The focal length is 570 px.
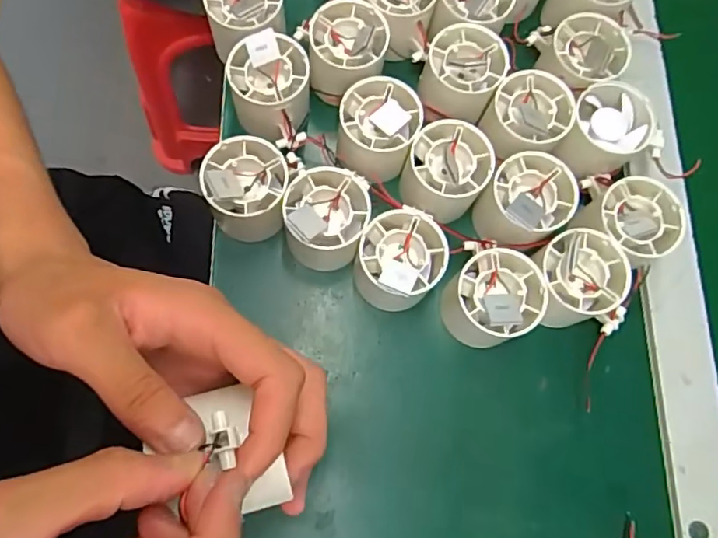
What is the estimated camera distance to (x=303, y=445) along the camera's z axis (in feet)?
0.807

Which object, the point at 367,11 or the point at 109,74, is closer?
the point at 367,11

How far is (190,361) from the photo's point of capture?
0.834 ft

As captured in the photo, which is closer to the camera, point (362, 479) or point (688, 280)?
point (362, 479)

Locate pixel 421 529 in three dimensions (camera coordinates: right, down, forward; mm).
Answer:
(37, 159, 353)

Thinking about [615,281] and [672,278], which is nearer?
[615,281]

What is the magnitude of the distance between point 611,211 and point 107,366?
0.312m

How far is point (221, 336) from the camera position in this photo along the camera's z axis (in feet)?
0.741

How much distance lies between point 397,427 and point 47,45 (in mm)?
952

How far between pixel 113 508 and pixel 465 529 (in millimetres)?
234

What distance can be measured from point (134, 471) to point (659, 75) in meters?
0.460

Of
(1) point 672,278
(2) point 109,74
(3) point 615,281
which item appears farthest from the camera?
(2) point 109,74

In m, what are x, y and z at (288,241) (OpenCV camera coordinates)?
(-0.048, -0.019, 0.387)

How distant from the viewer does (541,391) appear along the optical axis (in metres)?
0.381

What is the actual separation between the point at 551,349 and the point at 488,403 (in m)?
0.057

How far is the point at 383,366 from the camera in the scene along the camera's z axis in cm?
38.0

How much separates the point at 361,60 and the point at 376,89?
2.3 cm

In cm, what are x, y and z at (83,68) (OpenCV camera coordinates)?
(-49.0, -35.5, 99.1)

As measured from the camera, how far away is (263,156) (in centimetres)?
36.2

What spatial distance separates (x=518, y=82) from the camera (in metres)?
0.388

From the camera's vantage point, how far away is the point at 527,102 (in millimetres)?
385

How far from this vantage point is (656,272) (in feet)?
1.299

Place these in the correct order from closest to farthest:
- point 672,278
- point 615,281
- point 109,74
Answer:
point 615,281, point 672,278, point 109,74
